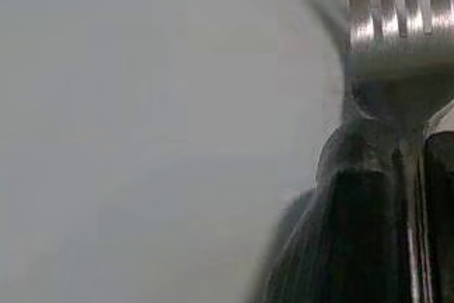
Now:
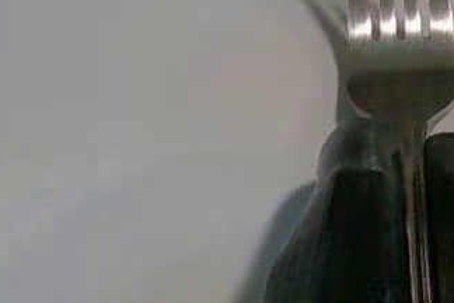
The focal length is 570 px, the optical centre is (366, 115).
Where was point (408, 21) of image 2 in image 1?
moved
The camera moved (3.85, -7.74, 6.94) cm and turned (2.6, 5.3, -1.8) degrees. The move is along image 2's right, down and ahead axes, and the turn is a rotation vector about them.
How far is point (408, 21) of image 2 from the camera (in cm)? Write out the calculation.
In image 1: it moved, so can't triangulate
Depth by eye ≈ 12.5 cm
